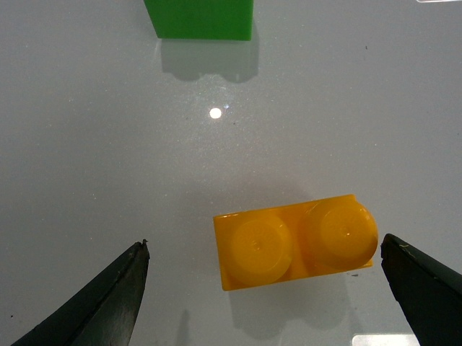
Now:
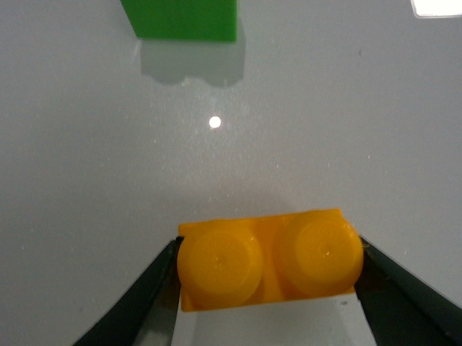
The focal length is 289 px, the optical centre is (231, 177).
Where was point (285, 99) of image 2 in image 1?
[297, 93]
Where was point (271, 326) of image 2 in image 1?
[288, 298]
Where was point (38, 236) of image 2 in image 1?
[76, 221]
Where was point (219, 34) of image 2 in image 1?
[235, 32]
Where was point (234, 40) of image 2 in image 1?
[249, 38]
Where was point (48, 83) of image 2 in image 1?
[77, 81]
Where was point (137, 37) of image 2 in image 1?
[158, 36]
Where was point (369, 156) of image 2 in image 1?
[375, 145]
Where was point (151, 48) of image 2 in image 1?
[171, 47]
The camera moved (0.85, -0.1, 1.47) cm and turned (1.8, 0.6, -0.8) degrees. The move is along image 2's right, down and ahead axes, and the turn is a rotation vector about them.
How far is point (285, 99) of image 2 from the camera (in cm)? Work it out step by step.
Same point in image 1: (297, 93)
Lens distortion: small
With the camera's turn undone = (297, 93) rotated by (-1.8, -0.6, 0.8) degrees = (294, 104)
Parallax in x = 294 − 285 = 9 px, too small to triangulate
Depth by eye ≈ 16.8 cm
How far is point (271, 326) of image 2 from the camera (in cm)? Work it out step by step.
Same point in image 1: (288, 298)
Lens distortion: small
With the camera's turn undone = (288, 298) rotated by (-1.8, -0.6, 0.8) degrees = (284, 309)
Parallax in y = 309 − 326 = -17 px
Pixels from centre = 309 − 177 = 132 px
Depth = (focal length × move down − pixels from centre × move ahead) / parallax = (289 × (-0.1) − 132 × 1.47) / (-17) = (-28.9 − 194.04) / (-17) = -222.94 / (-17) = 13.1 cm
